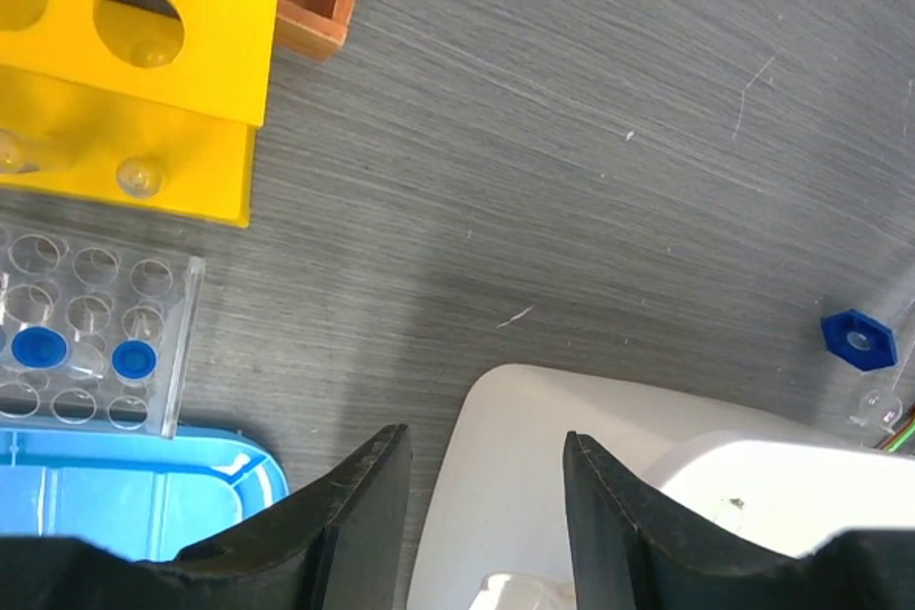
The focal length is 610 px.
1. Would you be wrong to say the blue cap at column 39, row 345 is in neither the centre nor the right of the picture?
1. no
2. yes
1
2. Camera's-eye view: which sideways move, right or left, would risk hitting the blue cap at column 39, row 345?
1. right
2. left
2
